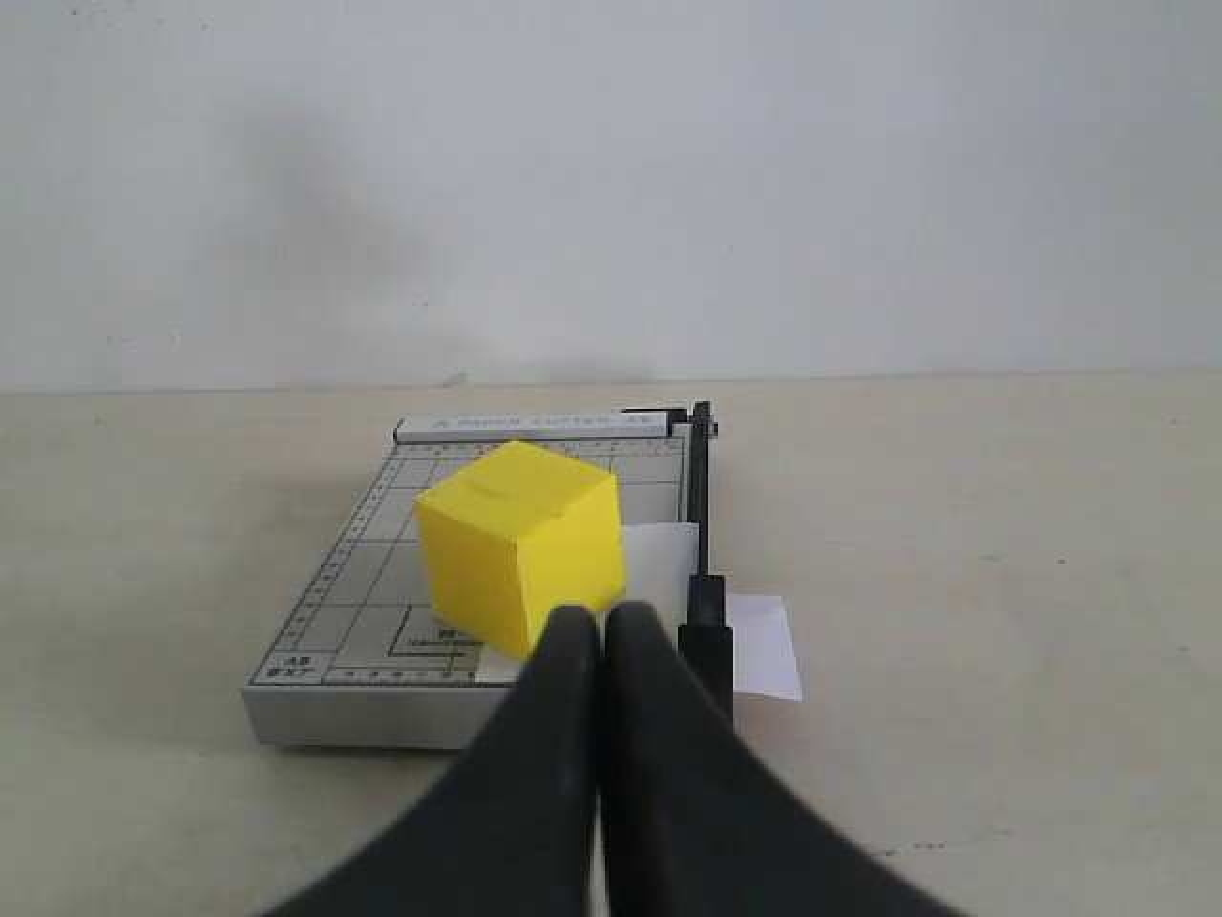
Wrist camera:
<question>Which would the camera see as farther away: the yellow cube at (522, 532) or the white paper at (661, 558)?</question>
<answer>white paper</answer>
